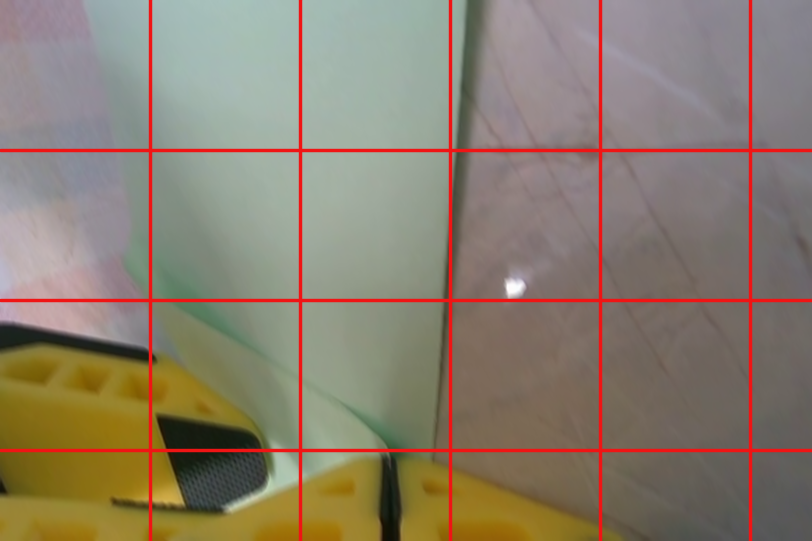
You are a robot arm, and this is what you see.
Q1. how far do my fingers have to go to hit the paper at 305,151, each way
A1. 1.3 centimetres to the left, 5.4 centimetres up, 1.2 centimetres forward

